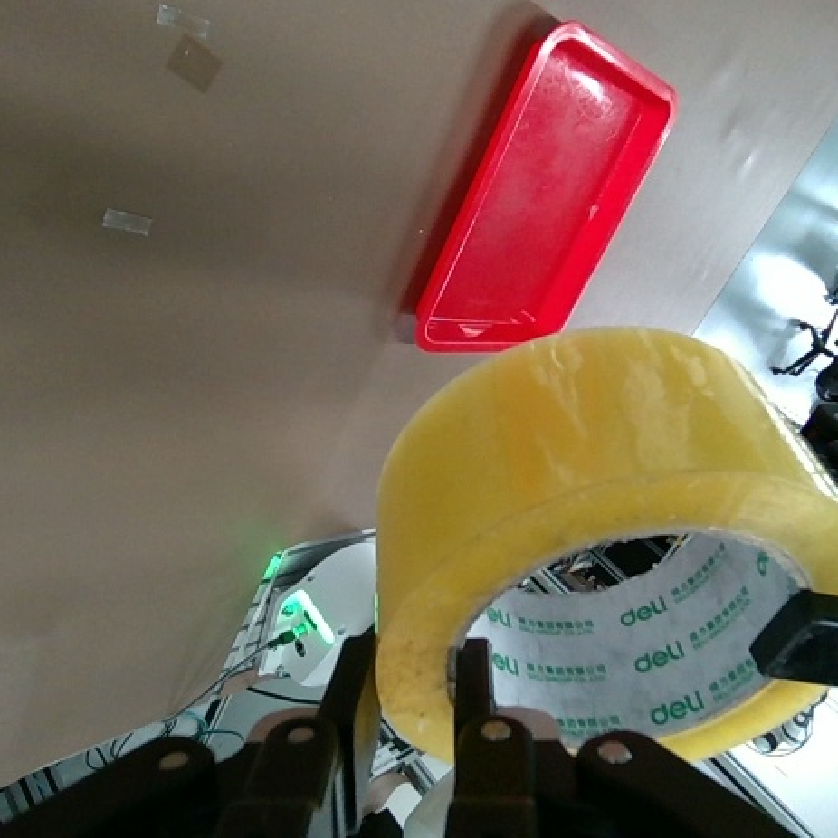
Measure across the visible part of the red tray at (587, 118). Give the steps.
True size ≈ 34.5 cm
Edges: (469, 350), (618, 52)
Apparent size = √((618 − 469)² + (350 − 52)²) = 333 px
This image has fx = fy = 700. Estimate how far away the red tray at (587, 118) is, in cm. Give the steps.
Distance from the camera = focal length × true size / apparent size = 700 × 34.5 / 333 = 72.5 cm
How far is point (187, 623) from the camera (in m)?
0.80
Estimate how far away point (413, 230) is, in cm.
67.5
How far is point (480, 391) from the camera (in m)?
0.15
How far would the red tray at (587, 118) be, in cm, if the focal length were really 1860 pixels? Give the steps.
Distance from the camera = focal length × true size / apparent size = 1860 × 34.5 / 333 = 192.7 cm
